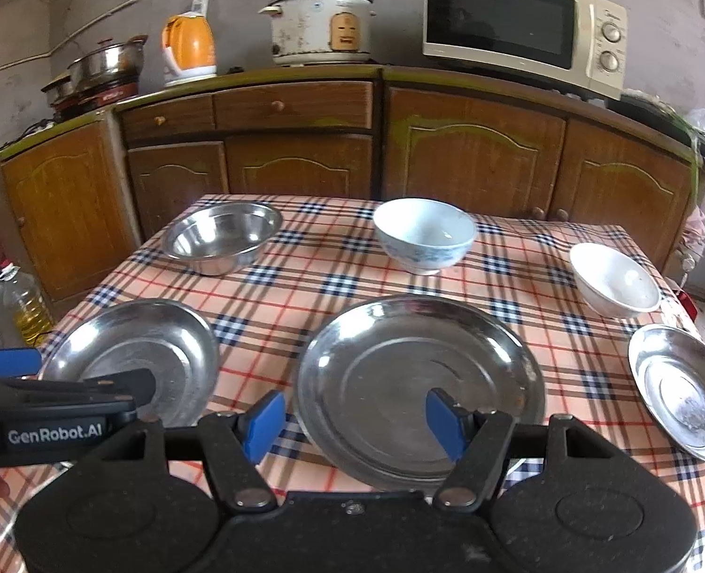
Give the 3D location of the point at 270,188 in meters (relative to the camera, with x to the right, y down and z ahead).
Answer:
(-0.201, -0.246, 0.830)

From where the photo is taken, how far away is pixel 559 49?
0.53 metres

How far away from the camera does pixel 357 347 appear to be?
33.6 centimetres

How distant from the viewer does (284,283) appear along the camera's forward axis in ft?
1.40

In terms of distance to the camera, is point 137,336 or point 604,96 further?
point 604,96

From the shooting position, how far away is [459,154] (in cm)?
67.0

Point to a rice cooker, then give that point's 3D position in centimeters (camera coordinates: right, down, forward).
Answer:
[320, 24], at (-8.0, -65.5, 69.1)

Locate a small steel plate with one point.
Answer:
(682, 391)

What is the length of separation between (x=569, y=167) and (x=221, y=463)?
785 millimetres

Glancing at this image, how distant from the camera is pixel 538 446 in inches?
2.95

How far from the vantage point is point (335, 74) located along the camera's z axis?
0.63 metres

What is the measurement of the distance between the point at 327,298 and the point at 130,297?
0.868ft

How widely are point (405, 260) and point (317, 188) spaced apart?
472mm

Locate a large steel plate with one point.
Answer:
(419, 382)

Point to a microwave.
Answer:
(522,33)

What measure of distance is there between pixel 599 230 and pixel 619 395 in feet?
1.50

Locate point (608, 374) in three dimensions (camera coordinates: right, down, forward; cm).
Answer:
(28.5, 9.1, 30.4)

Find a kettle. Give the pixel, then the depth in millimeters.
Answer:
(186, 47), 744 millimeters

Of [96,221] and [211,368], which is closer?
[211,368]

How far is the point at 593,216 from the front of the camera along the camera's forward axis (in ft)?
2.11

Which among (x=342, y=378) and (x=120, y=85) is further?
(x=120, y=85)

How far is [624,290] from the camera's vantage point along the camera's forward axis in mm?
404

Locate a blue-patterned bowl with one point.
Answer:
[424, 236]
